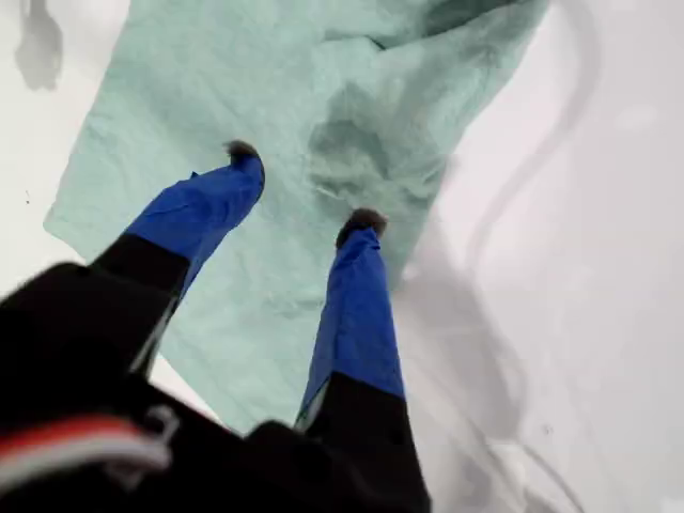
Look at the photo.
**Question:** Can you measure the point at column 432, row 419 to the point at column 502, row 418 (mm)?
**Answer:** My estimate is 41 mm.

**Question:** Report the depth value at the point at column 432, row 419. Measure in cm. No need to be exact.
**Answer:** 31 cm or so.

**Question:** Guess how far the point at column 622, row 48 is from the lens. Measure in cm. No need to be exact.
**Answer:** The depth is 23 cm.

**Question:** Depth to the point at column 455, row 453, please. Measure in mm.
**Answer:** Estimated at 311 mm.

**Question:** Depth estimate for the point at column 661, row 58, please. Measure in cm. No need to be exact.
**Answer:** 23 cm or so.

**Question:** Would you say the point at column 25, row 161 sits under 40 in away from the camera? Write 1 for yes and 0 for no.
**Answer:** 1

